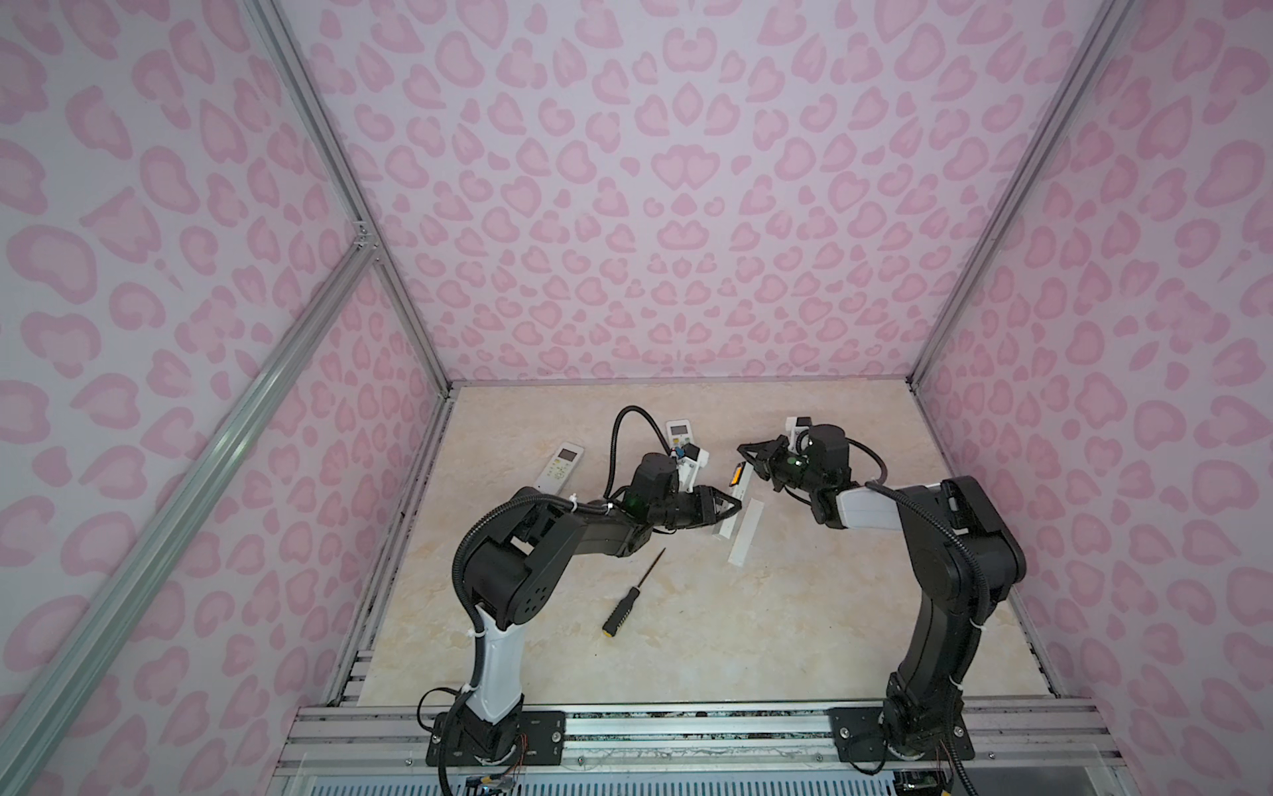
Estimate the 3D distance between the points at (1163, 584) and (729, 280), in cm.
84.3
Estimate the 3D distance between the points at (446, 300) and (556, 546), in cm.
75.8
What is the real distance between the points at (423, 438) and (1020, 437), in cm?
126.5
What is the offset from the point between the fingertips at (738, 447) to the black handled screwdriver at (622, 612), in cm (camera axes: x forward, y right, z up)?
-12.8, -22.3, -27.8
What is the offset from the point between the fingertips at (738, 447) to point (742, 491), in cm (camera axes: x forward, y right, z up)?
-7.1, -0.6, -7.7
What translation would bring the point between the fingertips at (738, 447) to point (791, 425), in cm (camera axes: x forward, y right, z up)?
-3.3, 9.5, 4.3
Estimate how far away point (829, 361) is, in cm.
123.2
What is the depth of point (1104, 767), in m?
0.729
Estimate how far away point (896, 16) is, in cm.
73.4
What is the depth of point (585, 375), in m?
1.249
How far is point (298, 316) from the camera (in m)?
0.773
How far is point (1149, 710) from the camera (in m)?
0.700
